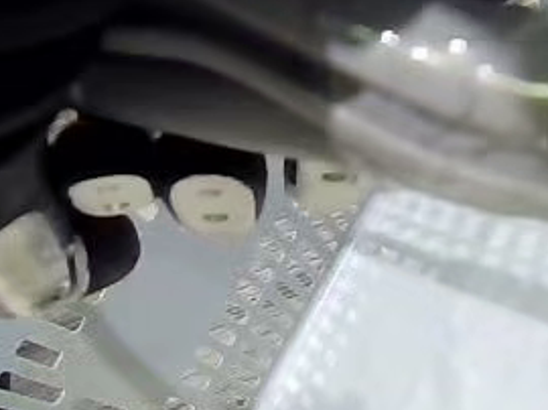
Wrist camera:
I need to know: is pixel x=262, y=63 nearer the camera than pixel x=187, y=366 is? Answer yes or no.
Answer: Yes.
How distant is pixel x=187, y=366 from pixel x=311, y=126? Report lengths in cm. Roughly is fine.
Answer: 26
How far is pixel x=23, y=396 from me, looking through this camera? Report lengths in cm. Roughly is fine.
Answer: 24
Is pixel x=31, y=297 or pixel x=293, y=283 the nearer one?
Answer: pixel x=31, y=297
5 cm — is pixel x=447, y=120 closer than that to the camera? Answer yes or no.
Answer: No.
Depth of pixel x=311, y=126 from the viewer? Report lengths in cm. Roughly is fine.
Answer: 8
